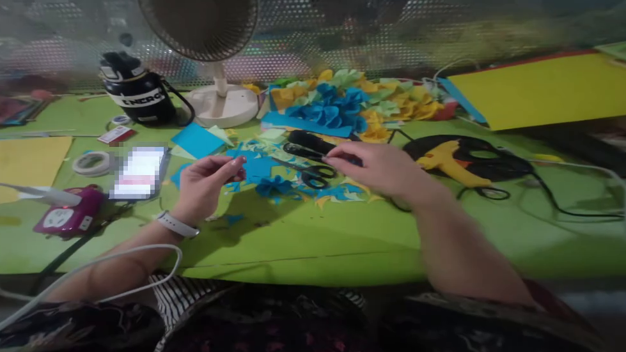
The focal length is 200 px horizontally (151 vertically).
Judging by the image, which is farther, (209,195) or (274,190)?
(274,190)

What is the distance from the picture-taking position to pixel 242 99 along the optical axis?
468 mm

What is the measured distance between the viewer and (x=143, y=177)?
0.308 meters

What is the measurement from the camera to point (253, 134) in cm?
44.2

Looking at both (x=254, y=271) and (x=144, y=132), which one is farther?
(x=144, y=132)

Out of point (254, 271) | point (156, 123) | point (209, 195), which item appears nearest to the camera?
point (209, 195)

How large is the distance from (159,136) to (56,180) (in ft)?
0.747

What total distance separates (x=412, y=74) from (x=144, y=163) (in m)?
0.748

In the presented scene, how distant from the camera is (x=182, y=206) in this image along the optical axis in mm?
214

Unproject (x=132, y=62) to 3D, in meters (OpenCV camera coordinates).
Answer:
(-0.329, -0.284, 0.300)

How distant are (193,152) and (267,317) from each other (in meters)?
0.418

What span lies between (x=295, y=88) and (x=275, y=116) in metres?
0.119

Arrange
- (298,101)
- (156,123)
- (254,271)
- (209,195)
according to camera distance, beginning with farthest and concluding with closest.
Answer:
(298,101)
(156,123)
(254,271)
(209,195)

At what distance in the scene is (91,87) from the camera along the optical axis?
1.400 feet

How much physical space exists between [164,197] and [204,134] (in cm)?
19.8

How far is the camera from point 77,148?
32.0 centimetres

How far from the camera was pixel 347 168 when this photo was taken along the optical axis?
10.86 inches

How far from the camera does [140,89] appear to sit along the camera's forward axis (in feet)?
1.083

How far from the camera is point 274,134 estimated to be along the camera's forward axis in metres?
0.447

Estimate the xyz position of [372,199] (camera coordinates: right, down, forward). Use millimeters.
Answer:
(96, 52, 381)

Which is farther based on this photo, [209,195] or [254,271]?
[254,271]

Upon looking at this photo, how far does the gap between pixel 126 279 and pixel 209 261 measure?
10.1 cm

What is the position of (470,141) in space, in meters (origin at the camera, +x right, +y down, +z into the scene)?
(0.307, -0.092, 0.512)
